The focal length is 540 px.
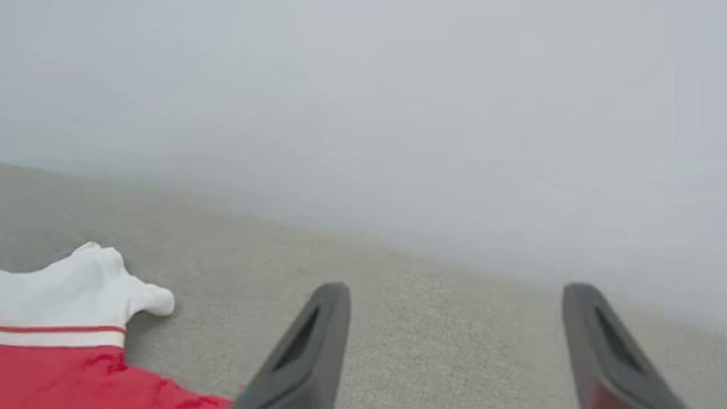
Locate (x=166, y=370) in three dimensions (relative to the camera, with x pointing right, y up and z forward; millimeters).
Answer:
(-123, -105, 350)

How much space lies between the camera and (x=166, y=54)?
2.331 ft

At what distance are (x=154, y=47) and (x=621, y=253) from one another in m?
0.593

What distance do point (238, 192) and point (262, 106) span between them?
5.00 inches

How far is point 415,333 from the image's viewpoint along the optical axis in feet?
1.255

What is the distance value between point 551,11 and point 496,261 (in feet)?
0.874

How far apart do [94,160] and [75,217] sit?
1.093 ft

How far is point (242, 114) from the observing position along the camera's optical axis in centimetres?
69.2

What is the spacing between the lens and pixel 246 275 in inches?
17.89

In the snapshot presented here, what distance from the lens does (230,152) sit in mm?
723

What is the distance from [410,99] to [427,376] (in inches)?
12.98

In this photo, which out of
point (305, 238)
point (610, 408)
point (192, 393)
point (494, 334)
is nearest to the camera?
point (610, 408)

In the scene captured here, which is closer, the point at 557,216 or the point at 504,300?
the point at 504,300

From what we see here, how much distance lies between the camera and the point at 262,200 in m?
0.730

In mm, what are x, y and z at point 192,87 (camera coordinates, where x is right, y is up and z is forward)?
(-203, 138, 712)

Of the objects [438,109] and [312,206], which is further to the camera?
[312,206]

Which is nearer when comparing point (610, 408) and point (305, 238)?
point (610, 408)

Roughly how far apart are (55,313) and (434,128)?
0.376 m

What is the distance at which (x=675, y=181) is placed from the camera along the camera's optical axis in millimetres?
495

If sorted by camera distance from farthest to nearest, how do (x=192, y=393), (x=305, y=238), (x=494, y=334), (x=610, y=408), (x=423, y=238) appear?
1. (x=423, y=238)
2. (x=305, y=238)
3. (x=494, y=334)
4. (x=192, y=393)
5. (x=610, y=408)

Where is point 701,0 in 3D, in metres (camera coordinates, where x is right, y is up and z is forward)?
(0.281, 0.173, 0.437)

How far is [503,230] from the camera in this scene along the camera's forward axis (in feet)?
1.943

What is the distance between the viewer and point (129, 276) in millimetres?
434
